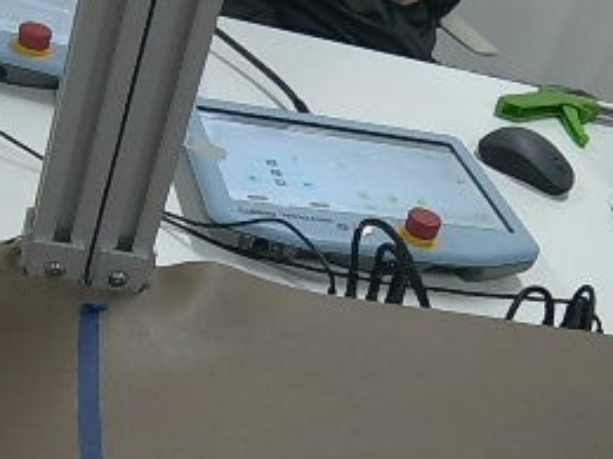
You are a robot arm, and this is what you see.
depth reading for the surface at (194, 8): 508 millimeters
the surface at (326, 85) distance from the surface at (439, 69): 213 millimeters
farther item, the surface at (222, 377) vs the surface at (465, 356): the surface at (465, 356)
